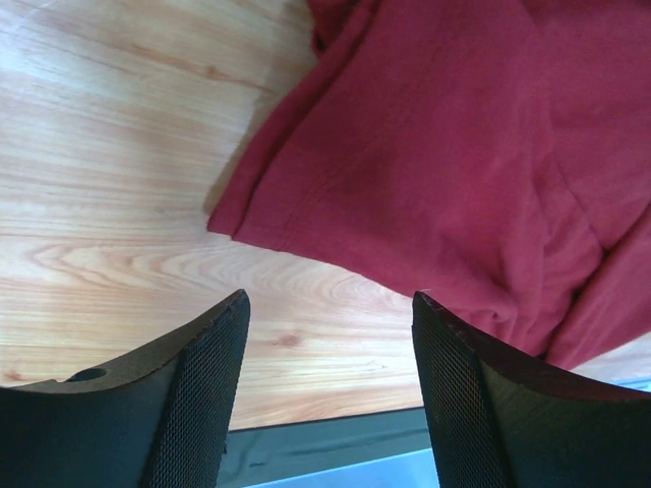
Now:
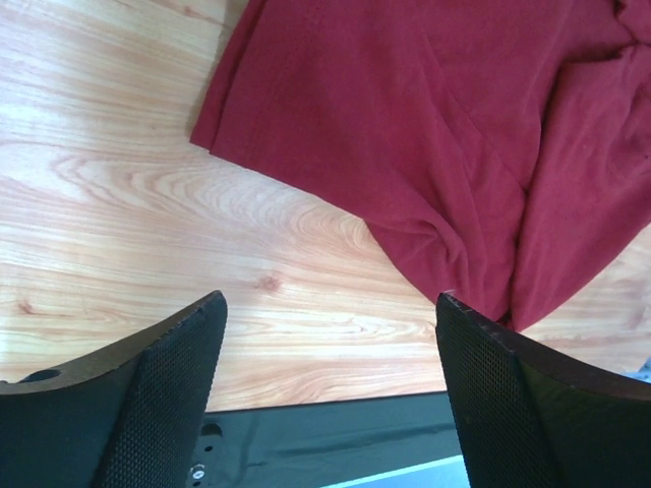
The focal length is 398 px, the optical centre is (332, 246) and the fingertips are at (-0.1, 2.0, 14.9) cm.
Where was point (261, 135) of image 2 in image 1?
[300, 222]
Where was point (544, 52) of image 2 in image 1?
out of view
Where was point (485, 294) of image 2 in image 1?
[523, 339]
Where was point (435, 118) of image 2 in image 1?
[528, 198]
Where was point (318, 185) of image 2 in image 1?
[362, 265]
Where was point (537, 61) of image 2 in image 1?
out of view
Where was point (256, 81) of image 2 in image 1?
[303, 169]
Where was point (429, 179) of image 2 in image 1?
[498, 256]
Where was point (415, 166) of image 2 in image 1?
[485, 246]
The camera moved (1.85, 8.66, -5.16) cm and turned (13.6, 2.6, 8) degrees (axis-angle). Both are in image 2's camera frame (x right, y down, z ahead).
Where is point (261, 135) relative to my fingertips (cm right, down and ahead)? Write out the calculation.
In image 1: (300, 222)
Lens distortion: small
Without the rotation = (300, 222) rotated by (-13.6, -2.6, -8) degrees = (285, 323)
Parallax in y = 323 − 135 = 188 px
Pixels from centre = 323 − 246 = 77 px
Depth = (focal length × move down − pixels from centre × move ahead) ÷ parallax = (398 × 8.66 − 77 × (-5.16)) ÷ 188 = (3446.68 − (-397.32)) ÷ 188 = 3844 ÷ 188 = 20.4 cm
Right of the camera = (x − centre x) × depth ÷ focal length = (261 − 332) × 20.4 ÷ 398 = -3.6 cm
Down from the camera = (y − centre y) × depth ÷ focal length = (135 − 246) × 20.4 ÷ 398 = -5.7 cm
Offset = (right, down, depth) − fingertips = (-3.6, -5.7, 20.4) − (-0.1, 2.0, 14.9) = (-3.5, -7.7, 5.5) cm
Would closing now pinch that exact spot? no
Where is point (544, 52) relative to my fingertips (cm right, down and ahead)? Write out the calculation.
In image 1: out of view, so can't triangulate
Estimated depth ≈ 25.4 cm
Right of the camera ≈ 13.7 cm
Down from the camera ≈ -12.6 cm
Offset = (right, down, depth) − fingertips = (13.7, -12.6, 25.4) − (-0.1, 2.0, 14.9) = (13.8, -14.6, 10.5) cm
Would closing now pinch that exact spot? no
